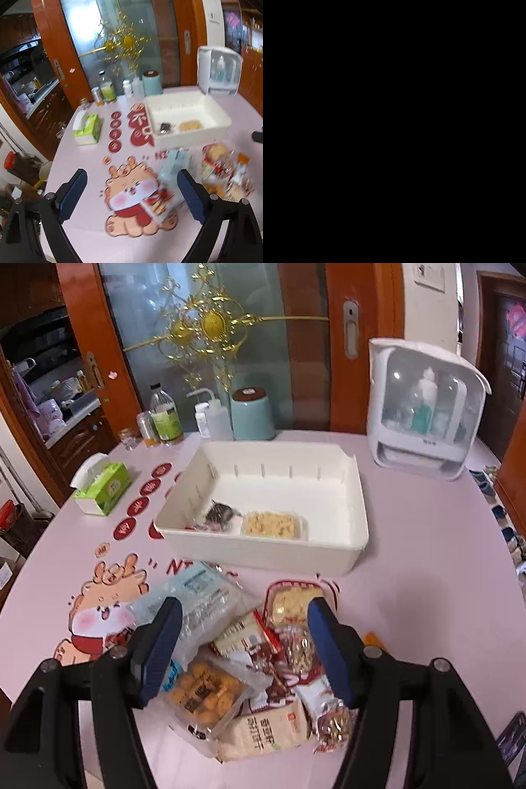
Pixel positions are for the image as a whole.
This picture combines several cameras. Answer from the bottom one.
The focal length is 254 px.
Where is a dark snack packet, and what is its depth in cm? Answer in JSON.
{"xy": [221, 514], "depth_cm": 46.6}
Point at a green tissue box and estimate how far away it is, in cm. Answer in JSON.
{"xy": [103, 489], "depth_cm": 52.1}
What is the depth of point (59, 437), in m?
1.13
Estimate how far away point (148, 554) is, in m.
0.45
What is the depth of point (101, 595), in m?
0.40
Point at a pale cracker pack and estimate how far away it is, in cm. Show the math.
Position in the image: (274, 524)
Endpoints: (244, 522), (300, 527)
Size in pixels = sqrt((300 - 244)^2 + (527 - 522)^2) = 56 px
True size ≈ 9.6 cm
Distance from the camera = focal length * true size / size in pixels = 254 * 9.6 / 56 = 43.5 cm
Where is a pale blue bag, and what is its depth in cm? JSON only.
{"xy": [198, 594], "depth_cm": 34.6}
